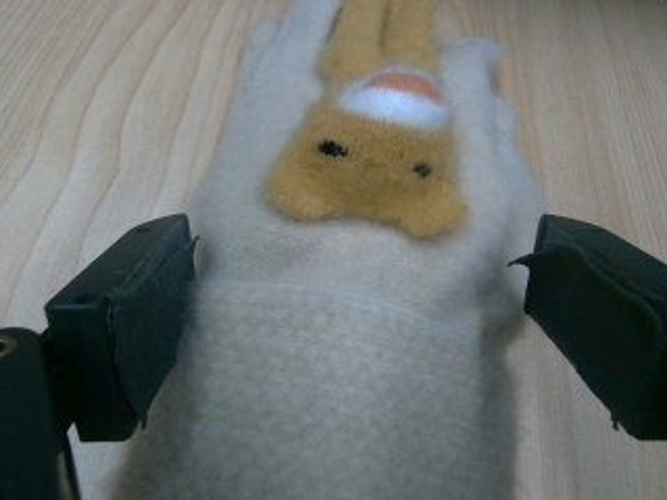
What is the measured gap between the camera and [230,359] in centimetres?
7.5

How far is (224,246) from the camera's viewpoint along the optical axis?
0.087 metres

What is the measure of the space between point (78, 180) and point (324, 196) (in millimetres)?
94

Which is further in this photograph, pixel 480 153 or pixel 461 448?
pixel 480 153

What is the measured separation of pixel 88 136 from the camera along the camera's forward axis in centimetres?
15.1

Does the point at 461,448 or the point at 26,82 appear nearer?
the point at 461,448

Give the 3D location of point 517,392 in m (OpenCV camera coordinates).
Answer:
(0.051, 0.039, 0.124)

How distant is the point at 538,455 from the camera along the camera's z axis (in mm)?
117

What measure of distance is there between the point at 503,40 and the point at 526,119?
0.049 meters

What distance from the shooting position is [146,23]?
0.183m

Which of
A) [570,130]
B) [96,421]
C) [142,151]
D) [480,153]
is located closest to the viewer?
[96,421]

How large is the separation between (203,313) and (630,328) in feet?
0.231

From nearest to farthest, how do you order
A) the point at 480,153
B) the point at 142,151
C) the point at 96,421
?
1. the point at 96,421
2. the point at 480,153
3. the point at 142,151

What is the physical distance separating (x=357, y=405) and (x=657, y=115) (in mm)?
193

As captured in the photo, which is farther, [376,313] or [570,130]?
[570,130]

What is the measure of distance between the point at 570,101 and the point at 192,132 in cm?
15.2

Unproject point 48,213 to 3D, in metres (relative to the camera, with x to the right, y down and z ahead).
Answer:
(-0.086, -0.011, 0.135)

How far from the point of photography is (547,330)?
9.2 centimetres

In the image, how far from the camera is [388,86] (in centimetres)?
9.1

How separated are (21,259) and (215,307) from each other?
84 millimetres

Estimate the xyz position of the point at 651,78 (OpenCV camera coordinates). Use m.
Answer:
(0.143, -0.078, 0.203)

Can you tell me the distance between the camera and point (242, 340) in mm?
78

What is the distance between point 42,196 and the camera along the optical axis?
0.137 metres
